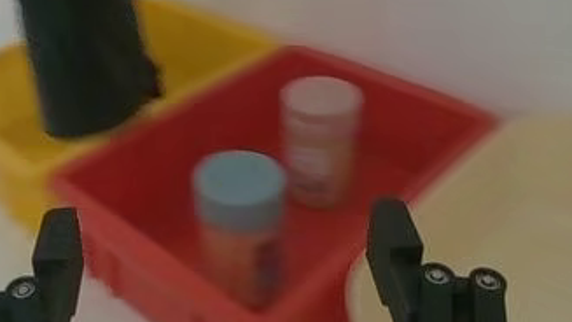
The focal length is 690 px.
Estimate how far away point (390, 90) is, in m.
0.493
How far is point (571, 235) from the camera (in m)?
0.442
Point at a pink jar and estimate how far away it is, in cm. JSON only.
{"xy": [320, 105], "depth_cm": 44.6}
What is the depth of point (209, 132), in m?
0.500
